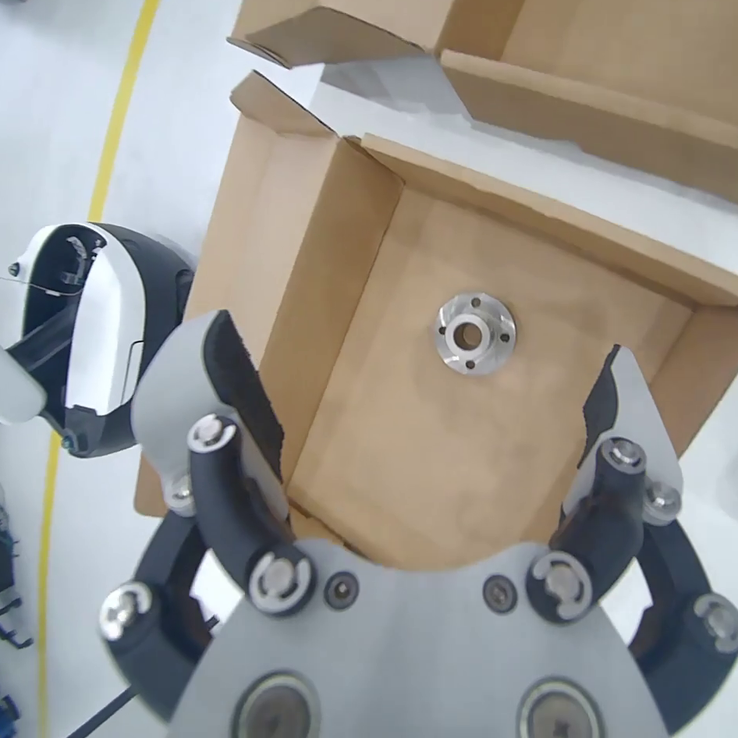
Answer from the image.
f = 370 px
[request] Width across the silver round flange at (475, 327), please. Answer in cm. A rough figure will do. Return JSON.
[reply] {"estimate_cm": 6}
